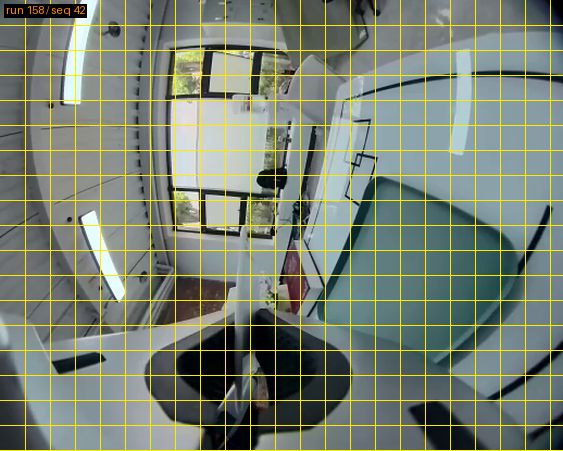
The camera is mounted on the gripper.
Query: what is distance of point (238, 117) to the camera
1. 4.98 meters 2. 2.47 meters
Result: 2
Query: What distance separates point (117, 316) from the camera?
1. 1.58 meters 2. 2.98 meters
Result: 1
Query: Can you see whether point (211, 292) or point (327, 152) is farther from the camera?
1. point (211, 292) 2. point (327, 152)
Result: 1
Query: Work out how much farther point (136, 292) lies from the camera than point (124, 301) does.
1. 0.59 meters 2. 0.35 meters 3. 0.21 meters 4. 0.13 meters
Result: 2
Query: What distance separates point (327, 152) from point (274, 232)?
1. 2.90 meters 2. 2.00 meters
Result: 1
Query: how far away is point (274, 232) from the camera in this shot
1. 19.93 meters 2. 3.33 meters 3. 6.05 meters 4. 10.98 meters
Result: 2
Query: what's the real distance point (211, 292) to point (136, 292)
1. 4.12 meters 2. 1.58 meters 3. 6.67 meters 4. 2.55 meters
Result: 2
